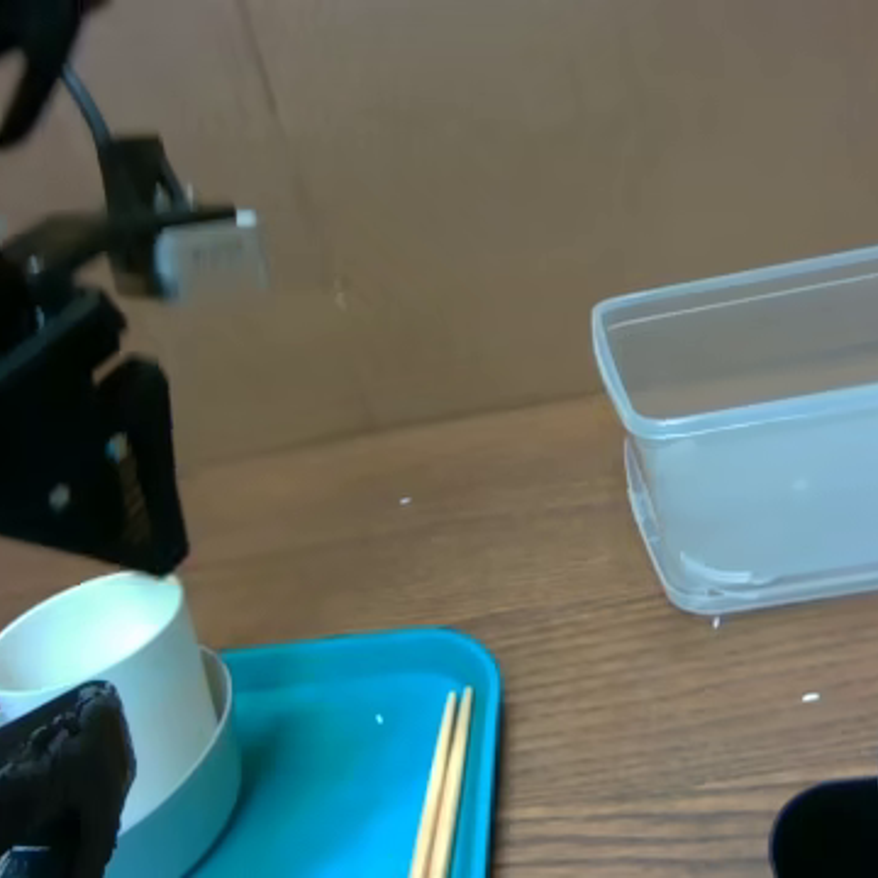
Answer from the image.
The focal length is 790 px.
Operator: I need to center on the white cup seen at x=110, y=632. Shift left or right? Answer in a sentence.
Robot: For the white cup seen at x=110, y=632, it's left.
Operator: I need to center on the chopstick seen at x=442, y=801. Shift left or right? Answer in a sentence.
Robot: For the chopstick seen at x=442, y=801, it's left.
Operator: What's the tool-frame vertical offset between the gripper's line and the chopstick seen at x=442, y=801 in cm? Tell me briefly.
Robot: Just 18.2 cm down.
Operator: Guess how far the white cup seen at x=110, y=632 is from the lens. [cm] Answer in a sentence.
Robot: That's 31.6 cm.
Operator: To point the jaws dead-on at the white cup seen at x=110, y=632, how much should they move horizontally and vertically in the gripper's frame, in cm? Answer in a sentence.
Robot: Move the gripper 15.9 cm left and 13.2 cm down.
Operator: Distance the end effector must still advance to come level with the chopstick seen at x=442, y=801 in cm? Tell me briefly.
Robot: About 14.5 cm along the axis.
